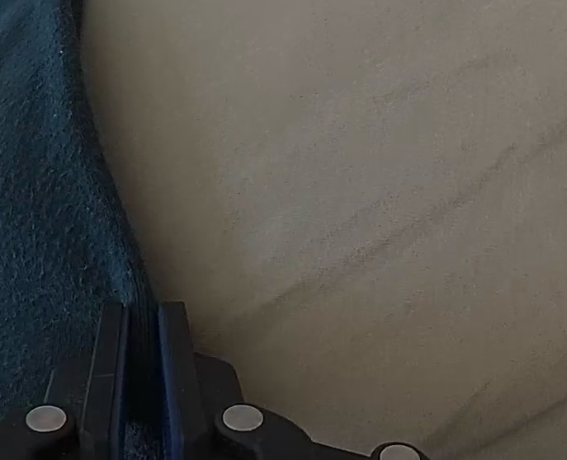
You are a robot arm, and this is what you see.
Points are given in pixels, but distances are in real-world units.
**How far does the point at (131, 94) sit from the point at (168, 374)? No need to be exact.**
Approximately 11 centimeters.

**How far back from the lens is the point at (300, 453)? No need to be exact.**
The point at (300, 453) sits about 7 centimeters away.

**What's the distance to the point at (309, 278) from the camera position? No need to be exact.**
Maybe 13 centimeters.

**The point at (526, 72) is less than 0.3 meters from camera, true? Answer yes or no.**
Yes.

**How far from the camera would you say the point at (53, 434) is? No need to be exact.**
7 centimeters from the camera.

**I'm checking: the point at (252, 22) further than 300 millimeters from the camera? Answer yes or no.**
No.

